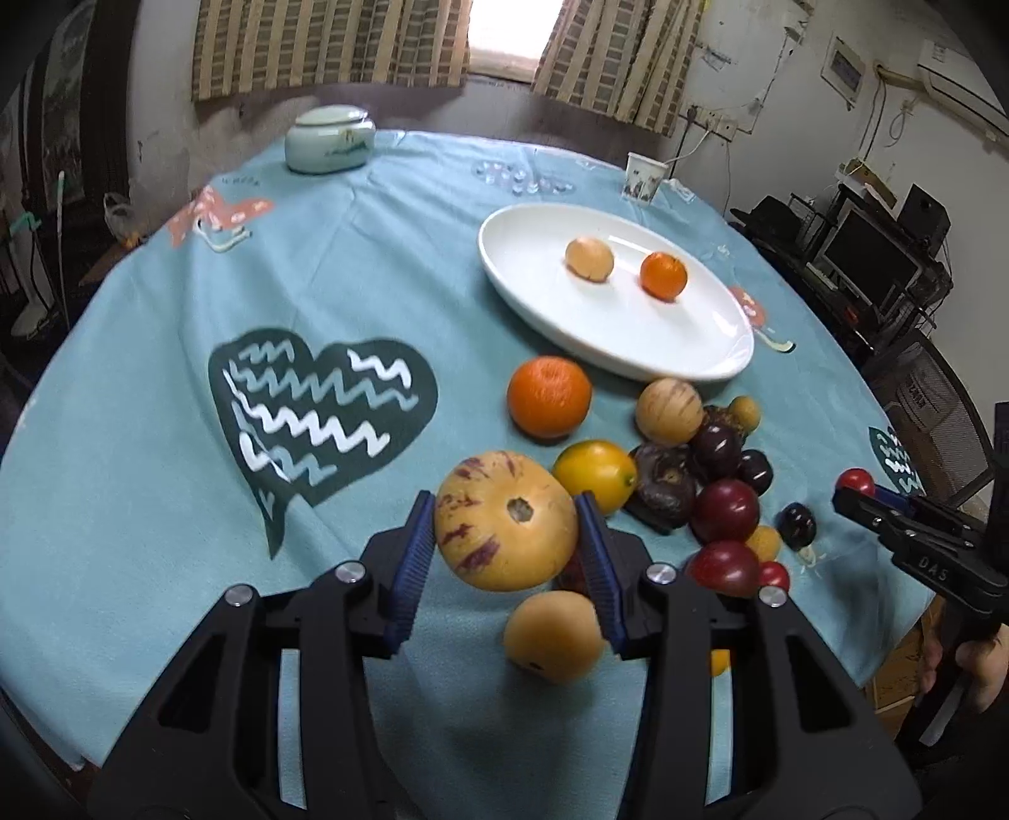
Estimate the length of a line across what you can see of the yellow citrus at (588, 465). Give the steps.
True size ≈ 3.7 cm
Opposite edges: (565, 449), (630, 495)
Size in the image = sqrt((630 - 565)^2 + (495 - 449)^2) = 80 px
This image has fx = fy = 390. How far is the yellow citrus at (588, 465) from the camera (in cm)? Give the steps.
Distance from the camera = focal length * true size / size in the image = 390 * 3.7 / 80 = 18.0 cm
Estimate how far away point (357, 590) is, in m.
0.072
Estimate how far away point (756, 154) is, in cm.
103.5
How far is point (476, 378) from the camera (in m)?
0.234
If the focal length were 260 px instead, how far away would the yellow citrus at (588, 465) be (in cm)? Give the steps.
Distance from the camera = focal length * true size / size in the image = 260 * 3.7 / 80 = 12.0 cm
